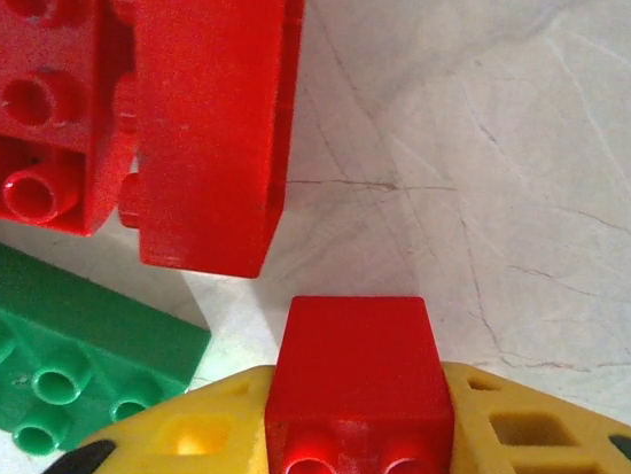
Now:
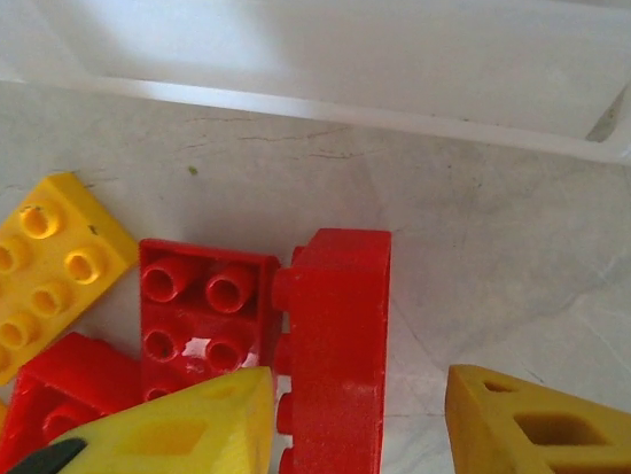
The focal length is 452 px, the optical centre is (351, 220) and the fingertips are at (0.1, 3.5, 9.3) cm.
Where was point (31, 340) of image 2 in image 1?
out of view
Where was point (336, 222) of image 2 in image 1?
out of view
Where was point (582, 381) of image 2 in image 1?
[540, 142]
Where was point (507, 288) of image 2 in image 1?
out of view
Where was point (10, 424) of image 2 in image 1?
out of view
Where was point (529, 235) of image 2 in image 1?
out of view
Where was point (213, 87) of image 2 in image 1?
out of view
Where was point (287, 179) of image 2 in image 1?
out of view
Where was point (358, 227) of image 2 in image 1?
out of view
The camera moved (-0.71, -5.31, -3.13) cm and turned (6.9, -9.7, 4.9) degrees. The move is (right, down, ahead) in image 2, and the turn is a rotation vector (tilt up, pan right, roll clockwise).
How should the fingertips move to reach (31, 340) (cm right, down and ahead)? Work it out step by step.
In image 1: out of view, so can't triangulate
Depth by eye ~ 12.6 cm
Right of the camera = (x - centre x) * depth / focal length = (31 - 351) * 12.6 / 452 = -8.9 cm
Down from the camera = (y - centre y) * depth / focal length = (340 - 220) * 12.6 / 452 = 3.3 cm
From the fingertips = (right, down, depth) - fingertips = (-8.9, 3.3, 12.6) - (0.1, 3.5, 9.3) = (-9.0, -0.2, 3.3) cm
Is that point where the fingertips would close? no
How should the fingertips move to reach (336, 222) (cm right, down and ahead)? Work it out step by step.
In image 1: out of view, so can't triangulate
Depth by eye ~ 11.8 cm
Right of the camera = (x - centre x) * depth / focal length = (336 - 351) * 11.8 / 452 = -0.4 cm
Down from the camera = (y - centre y) * depth / focal length = (222 - 220) * 11.8 / 452 = 0.1 cm
From the fingertips = (right, down, depth) - fingertips = (-0.4, 0.1, 11.8) - (0.1, 3.5, 9.3) = (-0.5, -3.4, 2.5) cm
Is that point where the fingertips would close? no
